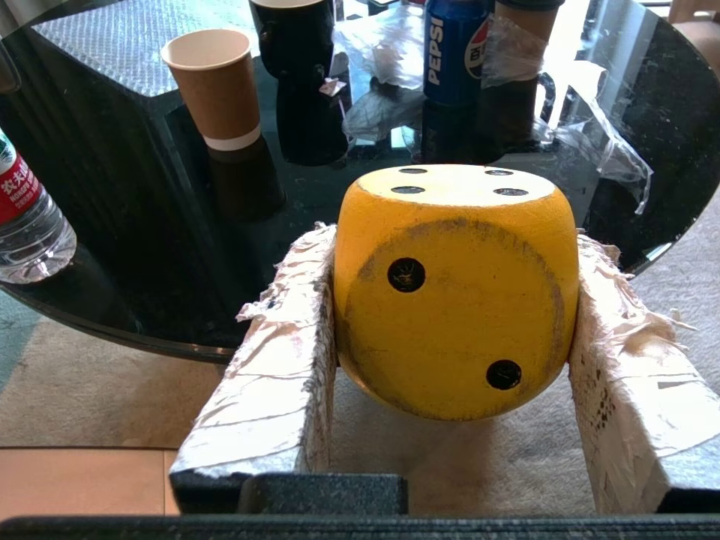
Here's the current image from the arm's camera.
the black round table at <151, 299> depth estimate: 38 centimetres
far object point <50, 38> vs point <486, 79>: point <50, 38>
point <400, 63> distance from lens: 56 centimetres
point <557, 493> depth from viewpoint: 65 centimetres
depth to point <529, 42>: 52 centimetres
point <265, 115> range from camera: 55 centimetres
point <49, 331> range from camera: 91 centimetres
